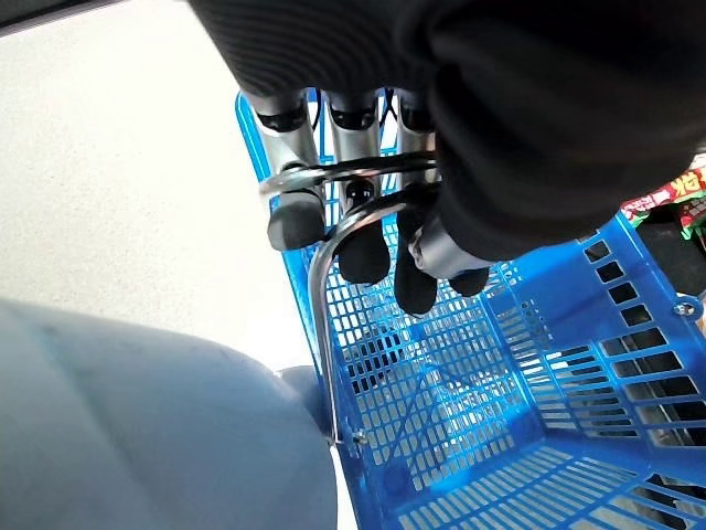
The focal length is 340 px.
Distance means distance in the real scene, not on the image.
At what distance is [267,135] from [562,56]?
0.09 meters

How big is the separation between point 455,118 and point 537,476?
446mm

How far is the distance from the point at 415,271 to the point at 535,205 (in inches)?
2.96

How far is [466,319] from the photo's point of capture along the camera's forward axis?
1.676 feet

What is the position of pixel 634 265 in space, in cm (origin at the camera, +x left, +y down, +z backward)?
(-24.5, -1.7, -31.1)

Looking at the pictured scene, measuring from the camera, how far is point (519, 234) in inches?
2.88

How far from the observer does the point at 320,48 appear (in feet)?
0.22

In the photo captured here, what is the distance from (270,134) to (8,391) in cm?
9.9

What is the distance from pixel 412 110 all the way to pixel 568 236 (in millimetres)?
75

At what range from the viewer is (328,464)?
0.562 ft

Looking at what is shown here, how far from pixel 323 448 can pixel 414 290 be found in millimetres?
93

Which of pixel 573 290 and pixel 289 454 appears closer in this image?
pixel 289 454

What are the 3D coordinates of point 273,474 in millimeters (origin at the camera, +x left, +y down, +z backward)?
(35, 76, -139)

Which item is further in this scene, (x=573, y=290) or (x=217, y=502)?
(x=573, y=290)

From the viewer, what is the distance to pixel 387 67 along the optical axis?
0.236 ft

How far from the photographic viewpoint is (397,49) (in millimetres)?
65

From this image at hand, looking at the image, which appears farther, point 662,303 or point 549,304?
point 549,304

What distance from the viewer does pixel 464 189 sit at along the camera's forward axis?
71mm

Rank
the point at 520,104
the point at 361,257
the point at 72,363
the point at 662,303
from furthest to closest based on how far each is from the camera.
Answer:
the point at 662,303 > the point at 361,257 > the point at 72,363 > the point at 520,104

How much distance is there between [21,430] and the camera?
0.257 feet

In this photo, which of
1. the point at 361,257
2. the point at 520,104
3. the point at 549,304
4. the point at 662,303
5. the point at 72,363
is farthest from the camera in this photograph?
the point at 549,304

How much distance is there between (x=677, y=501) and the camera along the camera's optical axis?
29.0cm

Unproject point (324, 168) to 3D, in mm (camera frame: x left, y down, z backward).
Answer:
(12, -40, -120)
